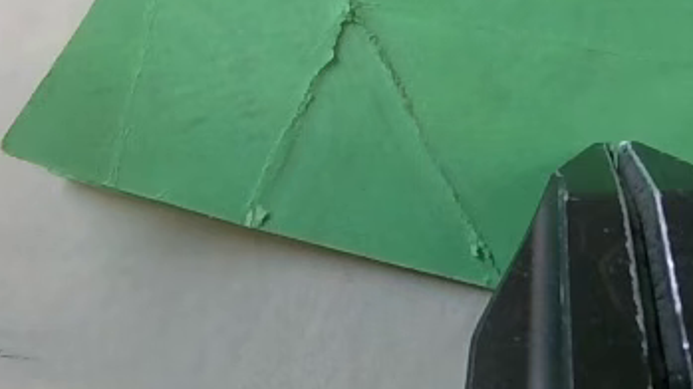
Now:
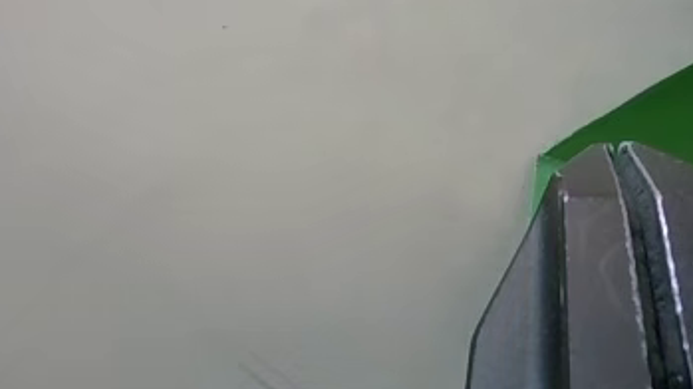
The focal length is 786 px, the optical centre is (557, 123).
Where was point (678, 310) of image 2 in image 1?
on the gripper
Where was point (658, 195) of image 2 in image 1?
on the gripper
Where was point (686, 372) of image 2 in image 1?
on the gripper
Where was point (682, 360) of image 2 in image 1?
on the gripper
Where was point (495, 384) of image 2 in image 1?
on the gripper
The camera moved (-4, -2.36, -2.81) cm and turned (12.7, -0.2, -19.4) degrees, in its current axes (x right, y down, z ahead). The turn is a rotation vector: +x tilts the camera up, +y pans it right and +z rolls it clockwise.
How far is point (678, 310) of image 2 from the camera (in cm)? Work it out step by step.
In image 1: it moves with the camera, so can't triangulate
Depth by eye ≈ 6.4 cm
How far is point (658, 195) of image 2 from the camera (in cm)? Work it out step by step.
In image 1: it moves with the camera, so can't triangulate
Depth by eye ≈ 7.4 cm
